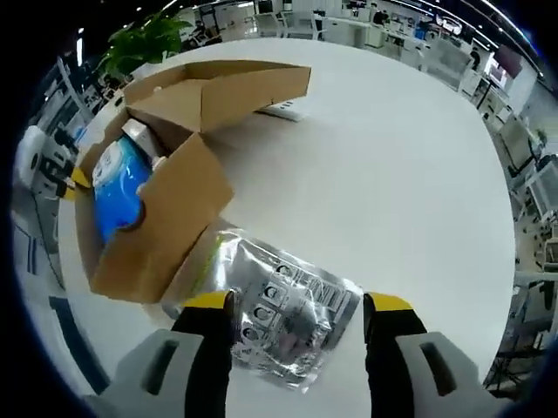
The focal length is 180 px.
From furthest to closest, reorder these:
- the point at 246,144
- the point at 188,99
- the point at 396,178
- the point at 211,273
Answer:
the point at 246,144
the point at 396,178
the point at 211,273
the point at 188,99

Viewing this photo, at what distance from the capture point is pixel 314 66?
0.342 m

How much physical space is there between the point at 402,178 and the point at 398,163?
25 mm

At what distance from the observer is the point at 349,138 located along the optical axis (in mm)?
224

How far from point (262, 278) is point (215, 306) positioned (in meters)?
0.076

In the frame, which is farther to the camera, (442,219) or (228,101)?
(442,219)

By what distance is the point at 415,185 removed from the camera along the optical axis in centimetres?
18.8

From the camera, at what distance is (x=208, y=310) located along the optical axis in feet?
0.247

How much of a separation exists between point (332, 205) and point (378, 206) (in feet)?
0.166

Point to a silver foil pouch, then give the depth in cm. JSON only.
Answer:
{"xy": [279, 300], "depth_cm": 14.5}

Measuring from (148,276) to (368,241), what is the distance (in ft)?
0.684

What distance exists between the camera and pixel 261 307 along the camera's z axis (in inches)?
5.60

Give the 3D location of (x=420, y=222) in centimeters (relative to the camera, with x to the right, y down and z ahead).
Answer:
(14.1, 1.1, 16.7)

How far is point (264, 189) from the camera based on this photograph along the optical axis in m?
0.194

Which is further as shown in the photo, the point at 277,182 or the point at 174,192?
the point at 277,182

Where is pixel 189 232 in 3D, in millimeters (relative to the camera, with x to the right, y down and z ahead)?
(-97, 20, 153)

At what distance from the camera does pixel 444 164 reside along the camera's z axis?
0.662 ft

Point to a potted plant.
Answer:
(144, 39)

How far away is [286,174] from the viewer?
0.201 m
